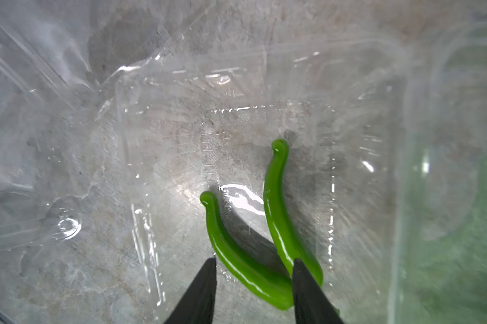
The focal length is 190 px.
Query: how far forward must the claw go to be level with the pepper @ x=270, y=285
Measure in millimetres. Tell me briefly.
Result: Something like 22 millimetres.
Query: what in-plane offset gets the end effector aligned with the pepper @ x=270, y=285 in the wrist cam view
Measure in millimetres. Tell me briefly.
Result: 7 millimetres right and 48 millimetres down.
